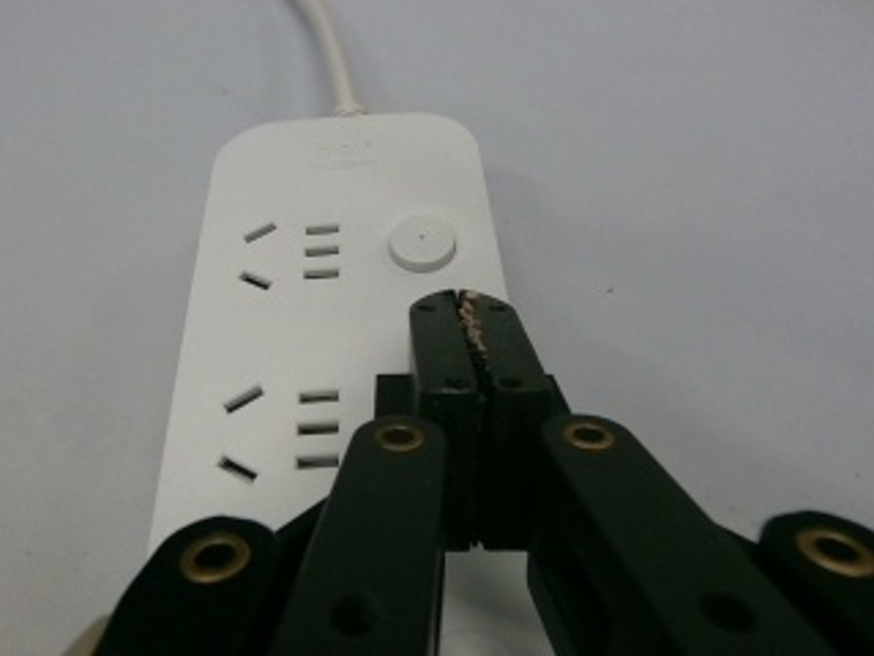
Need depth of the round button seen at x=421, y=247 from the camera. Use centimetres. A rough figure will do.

approx. 13 cm

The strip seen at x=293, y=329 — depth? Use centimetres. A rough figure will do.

approx. 12 cm

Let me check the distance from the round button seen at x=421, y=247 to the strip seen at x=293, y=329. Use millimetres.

approx. 32 mm

